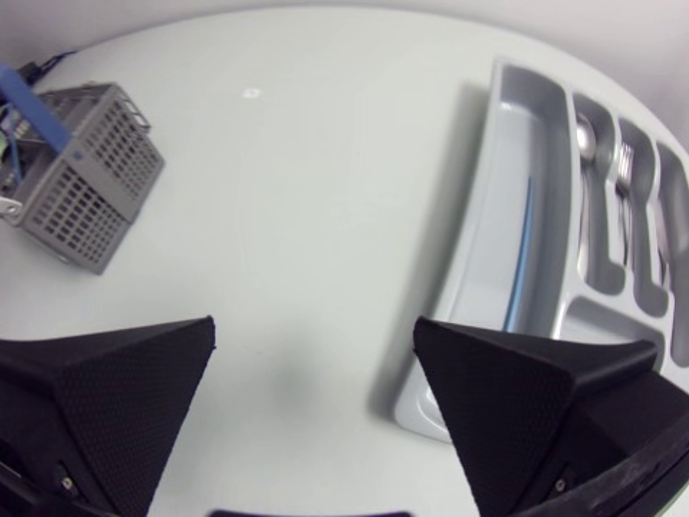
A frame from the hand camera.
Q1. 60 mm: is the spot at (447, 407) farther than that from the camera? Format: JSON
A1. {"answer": true}

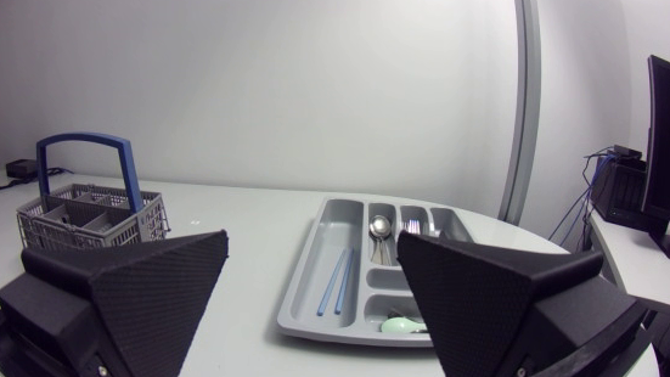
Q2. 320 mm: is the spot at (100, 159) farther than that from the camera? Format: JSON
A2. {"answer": true}

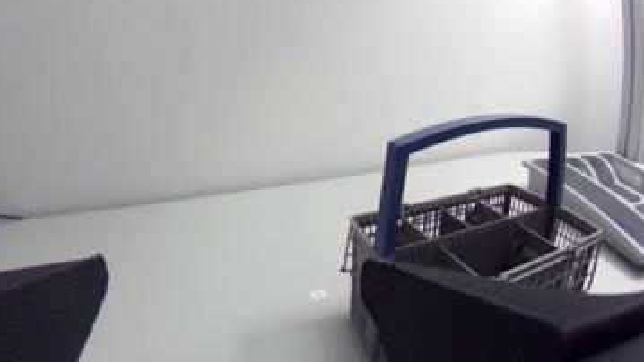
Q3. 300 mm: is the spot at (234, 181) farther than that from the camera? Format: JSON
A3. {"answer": true}

